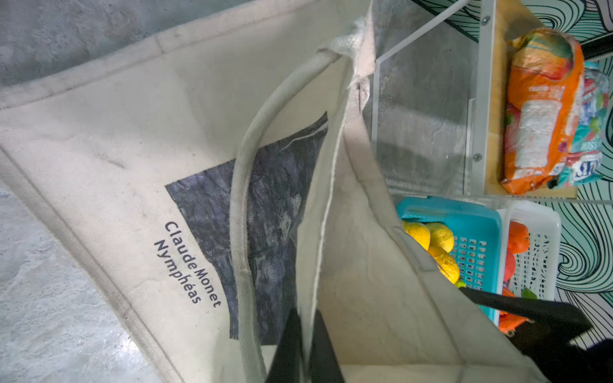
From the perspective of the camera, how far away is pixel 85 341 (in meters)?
0.205

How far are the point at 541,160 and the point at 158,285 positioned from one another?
0.427 meters

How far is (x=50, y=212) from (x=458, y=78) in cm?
67.4

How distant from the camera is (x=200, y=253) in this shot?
0.224 metres

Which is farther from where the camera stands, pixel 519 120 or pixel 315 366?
pixel 519 120

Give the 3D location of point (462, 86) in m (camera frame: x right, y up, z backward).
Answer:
(0.356, 0.226, -0.474)

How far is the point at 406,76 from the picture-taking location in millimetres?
392

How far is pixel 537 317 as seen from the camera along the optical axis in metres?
0.167

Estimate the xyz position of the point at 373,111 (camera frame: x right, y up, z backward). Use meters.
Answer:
(0.119, 0.130, -0.357)

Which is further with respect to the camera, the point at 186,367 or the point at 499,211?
the point at 499,211

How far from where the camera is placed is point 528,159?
22.5 centimetres

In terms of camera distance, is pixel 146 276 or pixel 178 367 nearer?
pixel 146 276

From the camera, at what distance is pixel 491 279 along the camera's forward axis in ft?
1.206

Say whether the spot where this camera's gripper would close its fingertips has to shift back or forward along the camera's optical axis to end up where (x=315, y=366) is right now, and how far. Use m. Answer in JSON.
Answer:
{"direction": "back", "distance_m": 0.031}

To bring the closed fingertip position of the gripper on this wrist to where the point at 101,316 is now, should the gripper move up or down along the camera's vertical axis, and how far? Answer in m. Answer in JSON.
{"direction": "down", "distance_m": 0.060}

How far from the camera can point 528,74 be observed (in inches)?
8.46

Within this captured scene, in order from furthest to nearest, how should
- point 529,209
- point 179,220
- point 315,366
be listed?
point 529,209
point 179,220
point 315,366

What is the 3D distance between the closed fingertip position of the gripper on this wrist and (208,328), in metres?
0.205

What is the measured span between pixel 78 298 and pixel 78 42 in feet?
0.719

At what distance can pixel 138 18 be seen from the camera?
0.688 feet

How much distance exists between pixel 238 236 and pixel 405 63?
1.319 feet

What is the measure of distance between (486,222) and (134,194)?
503mm

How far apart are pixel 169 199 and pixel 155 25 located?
0.541ft

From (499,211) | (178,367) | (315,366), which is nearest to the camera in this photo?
(315,366)

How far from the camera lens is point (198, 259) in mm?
225

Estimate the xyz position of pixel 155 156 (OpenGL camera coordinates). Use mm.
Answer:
(-132, 33, -192)

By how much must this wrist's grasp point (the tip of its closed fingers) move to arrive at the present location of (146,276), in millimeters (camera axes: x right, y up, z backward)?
(-155, -25, -121)
